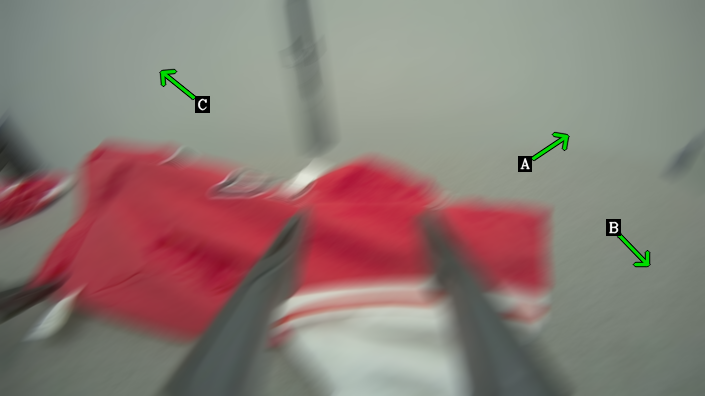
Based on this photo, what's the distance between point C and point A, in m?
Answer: 1.033 meters
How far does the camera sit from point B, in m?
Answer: 0.205 meters
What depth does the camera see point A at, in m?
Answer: 0.669 meters
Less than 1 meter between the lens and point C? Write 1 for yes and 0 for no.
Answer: 1
